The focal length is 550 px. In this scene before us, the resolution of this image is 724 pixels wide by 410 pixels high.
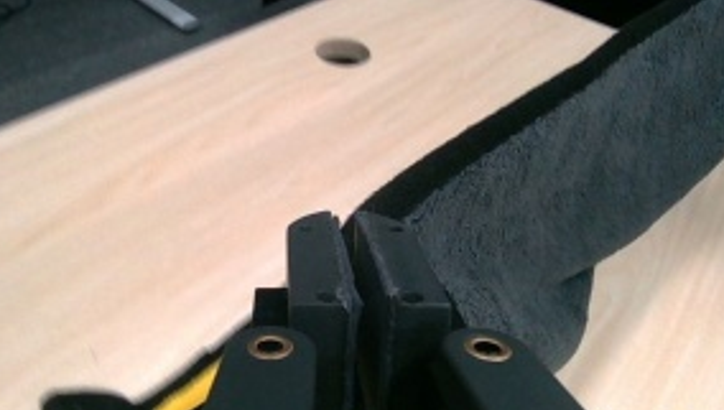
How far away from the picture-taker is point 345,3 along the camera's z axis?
22.67 inches

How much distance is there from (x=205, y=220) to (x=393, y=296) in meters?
0.272

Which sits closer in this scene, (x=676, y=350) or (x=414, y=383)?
(x=414, y=383)

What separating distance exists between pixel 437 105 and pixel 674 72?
19.8cm

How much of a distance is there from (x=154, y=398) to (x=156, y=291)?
6.4 centimetres

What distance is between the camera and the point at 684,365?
0.998ft

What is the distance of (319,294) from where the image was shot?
0.268 ft

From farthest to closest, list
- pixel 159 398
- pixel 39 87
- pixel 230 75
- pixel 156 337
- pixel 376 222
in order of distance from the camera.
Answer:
pixel 39 87, pixel 230 75, pixel 156 337, pixel 159 398, pixel 376 222

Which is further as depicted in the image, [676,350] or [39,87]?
[39,87]

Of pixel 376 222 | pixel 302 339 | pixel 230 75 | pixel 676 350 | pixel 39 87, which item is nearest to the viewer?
pixel 302 339

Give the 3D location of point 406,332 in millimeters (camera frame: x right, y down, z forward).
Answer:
(6, 18, 78)

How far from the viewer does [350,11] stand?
564 mm

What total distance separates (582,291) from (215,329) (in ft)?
0.598

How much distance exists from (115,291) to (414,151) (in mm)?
227

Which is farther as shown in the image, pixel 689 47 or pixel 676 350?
pixel 676 350

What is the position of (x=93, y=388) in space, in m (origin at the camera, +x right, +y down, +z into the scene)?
(-0.126, 0.087, 0.243)

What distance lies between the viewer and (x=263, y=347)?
0.072 meters

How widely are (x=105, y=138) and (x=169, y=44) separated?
159.4 centimetres

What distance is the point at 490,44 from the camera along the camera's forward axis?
0.544 metres

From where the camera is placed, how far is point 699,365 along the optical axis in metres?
0.306

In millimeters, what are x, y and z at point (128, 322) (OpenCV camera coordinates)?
(-121, 61, 272)

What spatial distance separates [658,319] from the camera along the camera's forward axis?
1.065ft

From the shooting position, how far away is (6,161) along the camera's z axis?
1.131ft
